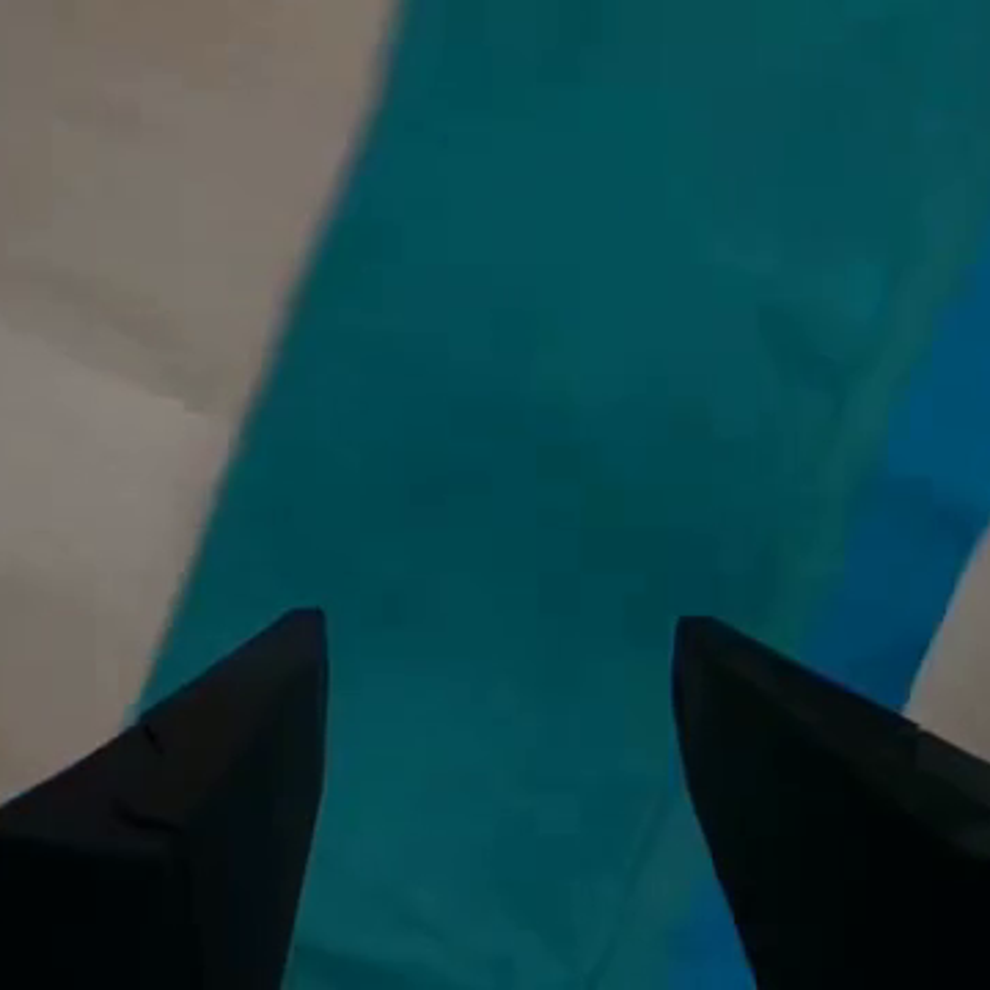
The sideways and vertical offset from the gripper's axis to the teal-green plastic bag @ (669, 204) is 0.04 meters to the right and 0.05 meters up.
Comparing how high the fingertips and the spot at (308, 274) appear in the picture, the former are lower.
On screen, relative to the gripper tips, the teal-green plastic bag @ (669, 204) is higher.
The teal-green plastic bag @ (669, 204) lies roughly 0.12 meters from the fingertips.
